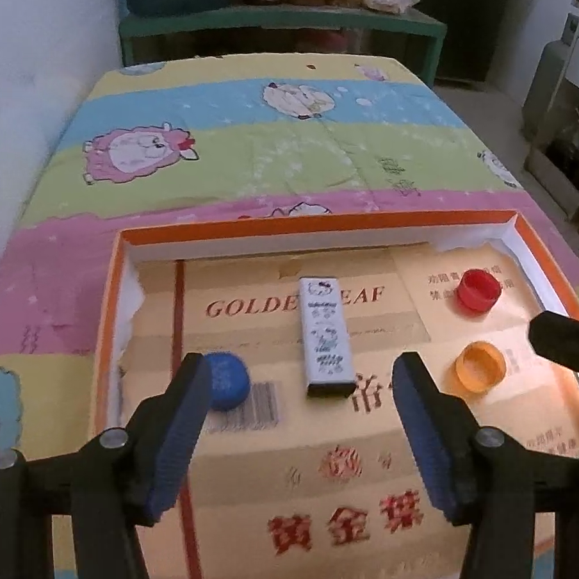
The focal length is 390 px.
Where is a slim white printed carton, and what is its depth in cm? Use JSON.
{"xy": [324, 337], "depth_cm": 20.9}
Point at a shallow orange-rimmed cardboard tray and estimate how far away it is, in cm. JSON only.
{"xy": [310, 223], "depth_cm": 25.7}
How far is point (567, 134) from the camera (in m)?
1.22
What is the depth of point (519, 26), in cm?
167.1
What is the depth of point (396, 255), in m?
0.28
